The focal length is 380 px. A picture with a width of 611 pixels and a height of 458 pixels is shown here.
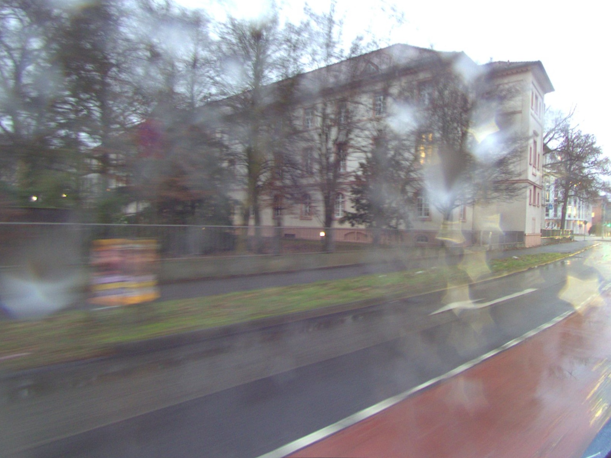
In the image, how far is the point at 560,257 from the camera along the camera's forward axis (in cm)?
1925

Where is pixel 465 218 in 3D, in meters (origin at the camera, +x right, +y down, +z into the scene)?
(11.80, -0.73, 27.45)

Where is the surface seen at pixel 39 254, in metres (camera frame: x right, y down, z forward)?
(-7.53, 0.69, 11.14)

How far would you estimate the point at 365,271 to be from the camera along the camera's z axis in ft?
38.6

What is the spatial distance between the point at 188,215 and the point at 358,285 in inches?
387

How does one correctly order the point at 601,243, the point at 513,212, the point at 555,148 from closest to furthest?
the point at 513,212
the point at 555,148
the point at 601,243

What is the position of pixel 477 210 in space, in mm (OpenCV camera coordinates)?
(13376, -1379, 28976)

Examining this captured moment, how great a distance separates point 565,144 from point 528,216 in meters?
7.39

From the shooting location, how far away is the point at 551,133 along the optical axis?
3342 centimetres

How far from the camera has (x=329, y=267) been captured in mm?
12118

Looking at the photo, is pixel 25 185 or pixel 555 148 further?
pixel 555 148

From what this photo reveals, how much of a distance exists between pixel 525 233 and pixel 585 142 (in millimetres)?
9553

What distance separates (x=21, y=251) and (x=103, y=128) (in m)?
4.16

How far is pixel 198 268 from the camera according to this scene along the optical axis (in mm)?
9611

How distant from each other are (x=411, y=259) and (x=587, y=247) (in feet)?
74.1

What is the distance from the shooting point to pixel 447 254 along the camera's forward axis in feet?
58.4

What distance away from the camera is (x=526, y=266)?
1423cm

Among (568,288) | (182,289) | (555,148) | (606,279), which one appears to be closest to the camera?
(182,289)

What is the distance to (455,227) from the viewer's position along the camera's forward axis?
26158mm

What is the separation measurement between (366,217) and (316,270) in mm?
13248

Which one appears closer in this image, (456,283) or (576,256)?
(456,283)

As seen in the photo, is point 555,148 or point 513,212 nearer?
point 513,212

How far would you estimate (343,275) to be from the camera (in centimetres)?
1073
